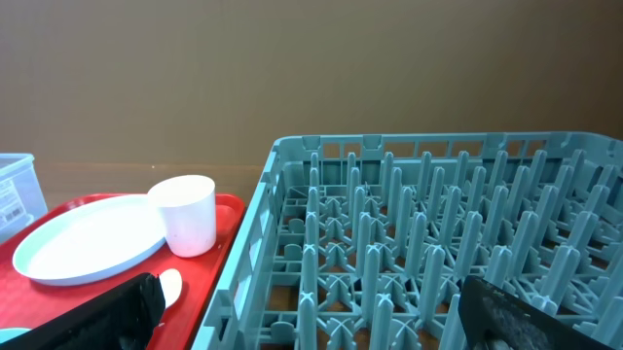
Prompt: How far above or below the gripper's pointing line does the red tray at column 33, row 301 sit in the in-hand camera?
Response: Roughly 18.7 centimetres down.

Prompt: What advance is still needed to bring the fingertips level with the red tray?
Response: Estimated 16.9 centimetres.

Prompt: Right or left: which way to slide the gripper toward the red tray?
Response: Looks like left.

